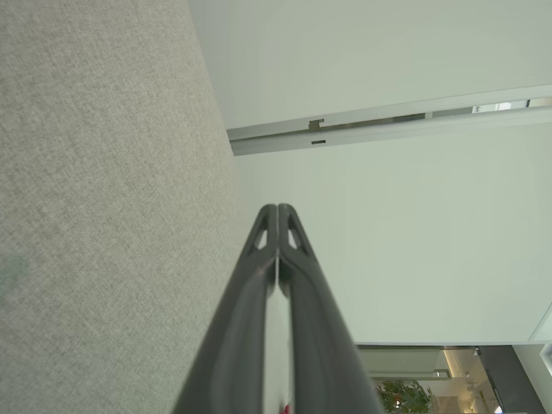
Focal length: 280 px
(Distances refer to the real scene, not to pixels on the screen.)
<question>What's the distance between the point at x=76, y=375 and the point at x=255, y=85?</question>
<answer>61.3 cm</answer>
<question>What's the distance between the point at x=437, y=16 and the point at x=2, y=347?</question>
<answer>73.9 cm</answer>
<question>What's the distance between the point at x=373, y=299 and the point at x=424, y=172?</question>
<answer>51.9 cm</answer>
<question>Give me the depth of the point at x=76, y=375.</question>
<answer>14.8 cm</answer>
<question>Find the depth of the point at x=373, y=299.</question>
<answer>102.0 cm</answer>
